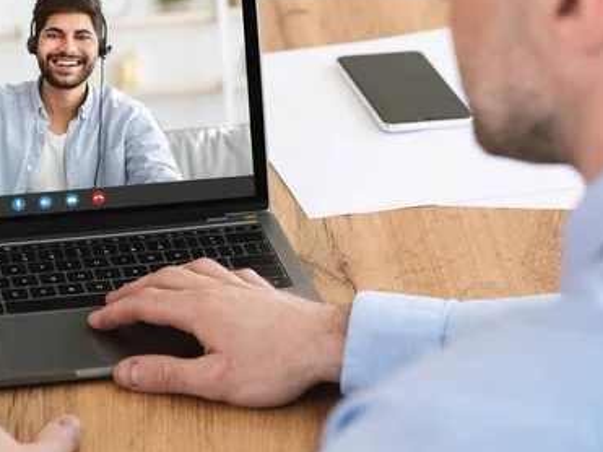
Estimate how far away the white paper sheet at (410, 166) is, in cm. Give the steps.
Opposite edges: (284, 184), (575, 172)
Physical size across the line of sight ≈ 30.4 cm
Apparent size = √((575 - 284)² + (184 - 172)²) = 291 px
Focal length ≈ 1550 px
Distance from the camera = focal length · physical size / apparent size = 1550 · 30.4 / 291 = 161.9 cm
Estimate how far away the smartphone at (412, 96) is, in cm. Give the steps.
Opposite edges: (337, 59), (471, 119)
Physical size across the line of sight ≈ 16.7 cm
Apparent size = √((471 - 337)² + (119 - 59)²) = 147 px
Distance from the camera = focal length · physical size / apparent size = 1550 · 16.7 / 147 = 176.1 cm
